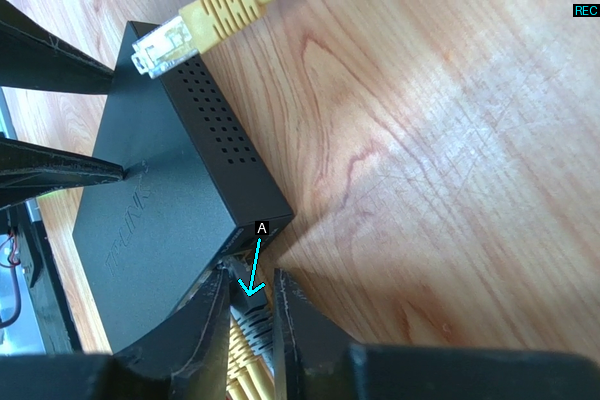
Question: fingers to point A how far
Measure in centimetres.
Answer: 0.7 centimetres

